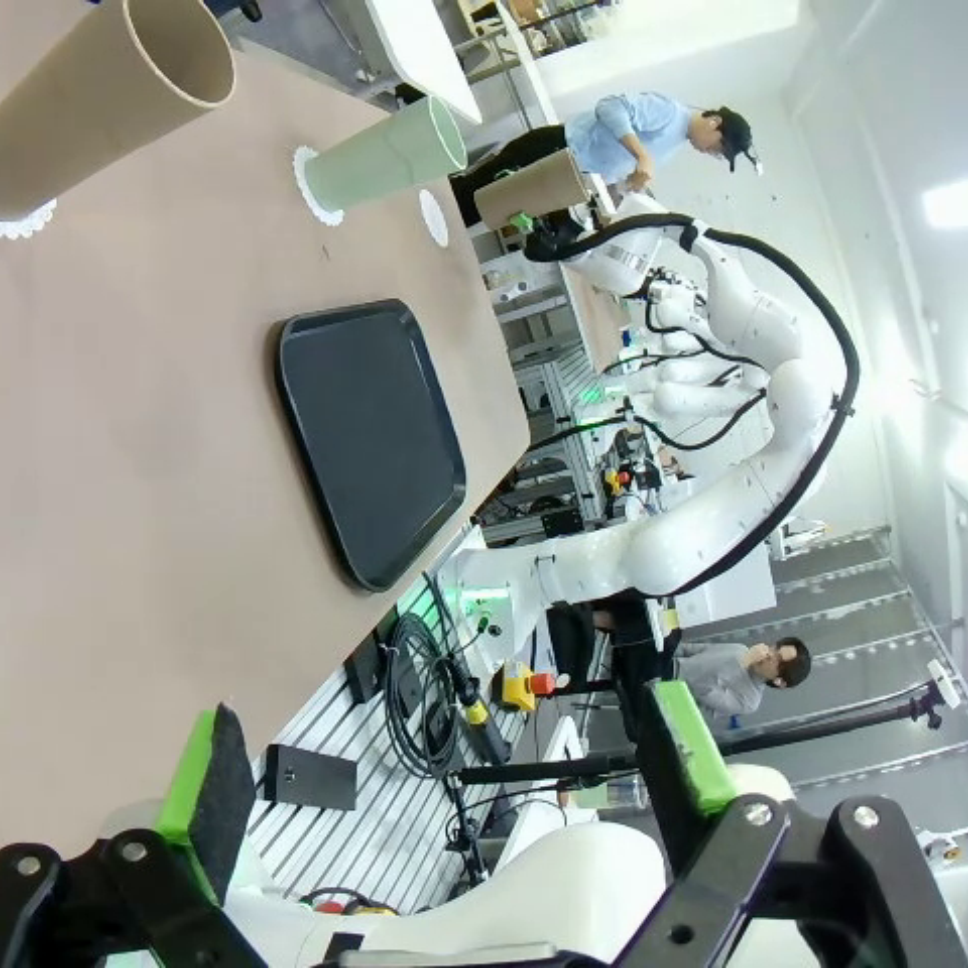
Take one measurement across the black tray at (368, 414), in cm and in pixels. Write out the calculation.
True size ≈ 26.6 cm
Opposite edges: (332, 311), (416, 555)
Size in pixels = √((416 - 332)² + (555 - 311)²) = 258 px
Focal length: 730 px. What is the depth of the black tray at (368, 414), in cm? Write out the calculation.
Depth = focal length × true size / size in pixels = 730 × 26.6 / 258 = 75.3 cm
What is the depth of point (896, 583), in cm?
440.4
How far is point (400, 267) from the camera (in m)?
0.92
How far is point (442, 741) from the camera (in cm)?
102.1
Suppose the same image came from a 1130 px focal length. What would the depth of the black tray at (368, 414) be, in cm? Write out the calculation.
Depth = focal length × true size / size in pixels = 1130 × 26.6 / 258 = 116.5 cm
